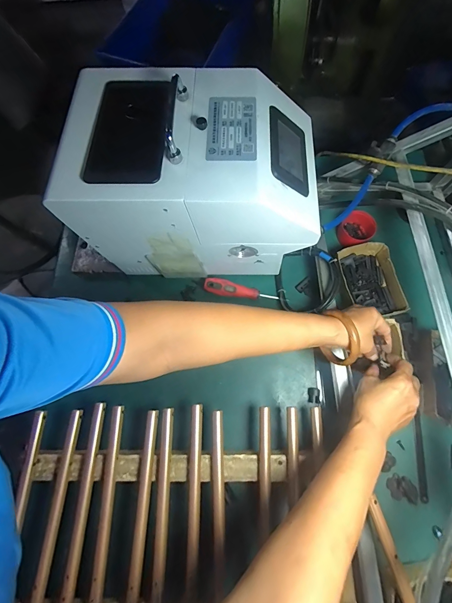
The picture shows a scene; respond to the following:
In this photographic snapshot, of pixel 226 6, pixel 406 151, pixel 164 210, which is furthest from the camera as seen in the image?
pixel 226 6

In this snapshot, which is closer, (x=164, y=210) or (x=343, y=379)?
(x=164, y=210)

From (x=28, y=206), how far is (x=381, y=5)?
5.691 feet

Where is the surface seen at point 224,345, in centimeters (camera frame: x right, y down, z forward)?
(0.0, 4.6, 37.4)

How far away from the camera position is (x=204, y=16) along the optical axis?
1.094 m

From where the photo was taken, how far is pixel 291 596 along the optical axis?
283 millimetres

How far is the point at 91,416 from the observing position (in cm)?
53.3

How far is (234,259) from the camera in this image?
20.56 inches

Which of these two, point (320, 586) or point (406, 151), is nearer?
point (320, 586)

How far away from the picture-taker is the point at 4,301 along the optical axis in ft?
0.794

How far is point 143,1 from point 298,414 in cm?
140.3

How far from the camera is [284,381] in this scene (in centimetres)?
56.9

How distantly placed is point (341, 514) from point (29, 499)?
438mm

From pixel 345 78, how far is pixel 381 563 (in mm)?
1044

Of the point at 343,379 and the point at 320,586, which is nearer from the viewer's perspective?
the point at 320,586

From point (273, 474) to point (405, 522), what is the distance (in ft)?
0.700

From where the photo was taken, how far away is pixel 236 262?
53.5 centimetres

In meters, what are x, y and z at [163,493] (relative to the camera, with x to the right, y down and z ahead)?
(-0.085, 0.265, 0.497)

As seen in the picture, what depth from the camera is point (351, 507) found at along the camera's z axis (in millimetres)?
342

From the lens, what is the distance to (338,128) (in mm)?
804

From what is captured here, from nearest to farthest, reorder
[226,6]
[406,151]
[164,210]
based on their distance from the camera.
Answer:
[164,210]
[406,151]
[226,6]

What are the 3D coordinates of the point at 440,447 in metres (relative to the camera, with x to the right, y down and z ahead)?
(0.347, 0.227, 0.511)

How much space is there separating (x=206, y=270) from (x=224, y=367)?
0.180 m
